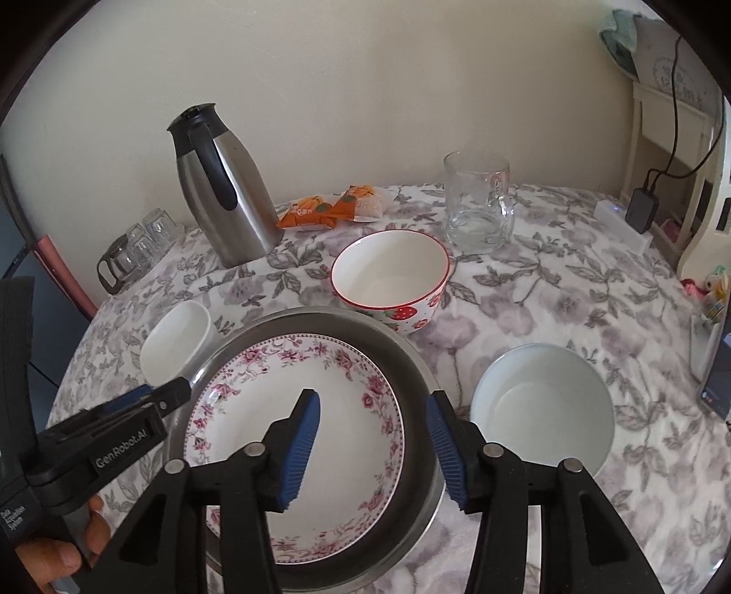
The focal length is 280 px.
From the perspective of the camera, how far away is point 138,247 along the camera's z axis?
46.3cm

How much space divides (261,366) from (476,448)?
20.6 cm

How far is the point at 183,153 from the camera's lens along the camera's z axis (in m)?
0.278

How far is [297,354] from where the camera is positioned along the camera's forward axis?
235 millimetres

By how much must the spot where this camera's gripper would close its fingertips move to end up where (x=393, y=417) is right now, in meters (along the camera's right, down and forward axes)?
(0.014, 0.026, 0.048)

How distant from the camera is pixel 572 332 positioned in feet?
0.778

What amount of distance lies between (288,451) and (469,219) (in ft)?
1.033

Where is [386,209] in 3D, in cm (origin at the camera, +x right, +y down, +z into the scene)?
(2.5, -18.1, 42.5)

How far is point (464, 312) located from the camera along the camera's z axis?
28.3cm

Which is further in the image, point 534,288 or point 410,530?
point 534,288

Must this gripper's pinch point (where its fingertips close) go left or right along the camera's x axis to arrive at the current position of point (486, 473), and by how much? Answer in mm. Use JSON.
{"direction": "right", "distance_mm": 33}

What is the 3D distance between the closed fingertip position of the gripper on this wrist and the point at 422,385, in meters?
0.063

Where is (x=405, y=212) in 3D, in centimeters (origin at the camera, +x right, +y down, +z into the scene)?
(5.6, -17.6, 42.4)

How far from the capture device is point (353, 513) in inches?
5.98

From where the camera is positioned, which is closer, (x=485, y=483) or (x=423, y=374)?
(x=485, y=483)

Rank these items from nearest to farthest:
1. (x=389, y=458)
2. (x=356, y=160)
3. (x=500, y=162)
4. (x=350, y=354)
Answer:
(x=389, y=458)
(x=350, y=354)
(x=500, y=162)
(x=356, y=160)

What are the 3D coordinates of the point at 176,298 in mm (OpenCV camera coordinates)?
(-350, -43, 416)

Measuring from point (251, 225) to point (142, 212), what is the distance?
0.576 meters

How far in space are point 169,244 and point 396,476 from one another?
700 millimetres

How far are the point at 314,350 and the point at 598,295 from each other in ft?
1.071

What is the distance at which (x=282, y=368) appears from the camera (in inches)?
9.33

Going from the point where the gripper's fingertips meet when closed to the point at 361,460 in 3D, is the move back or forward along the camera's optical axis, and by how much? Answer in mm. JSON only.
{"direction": "forward", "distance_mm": 57}

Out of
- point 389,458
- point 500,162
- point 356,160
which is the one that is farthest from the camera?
point 356,160

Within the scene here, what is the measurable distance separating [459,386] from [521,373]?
59mm

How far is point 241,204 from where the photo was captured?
358 millimetres

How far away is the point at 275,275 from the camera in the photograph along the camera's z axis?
37.0 centimetres
